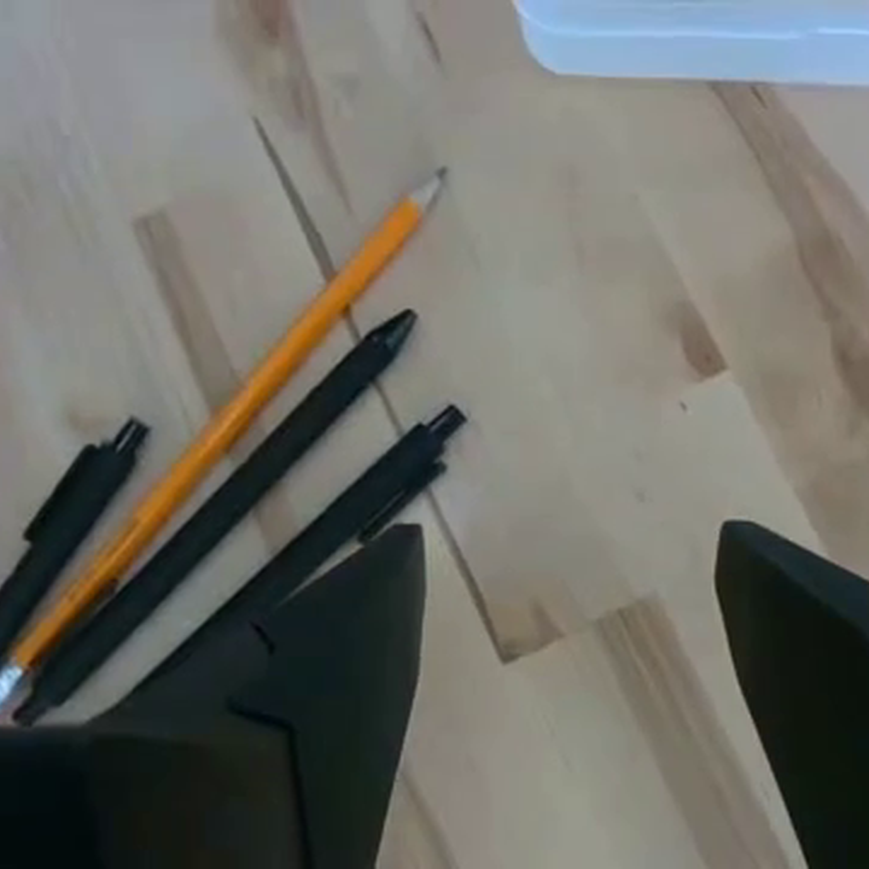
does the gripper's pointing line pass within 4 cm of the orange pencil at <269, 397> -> No.
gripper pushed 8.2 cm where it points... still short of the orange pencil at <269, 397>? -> Yes.
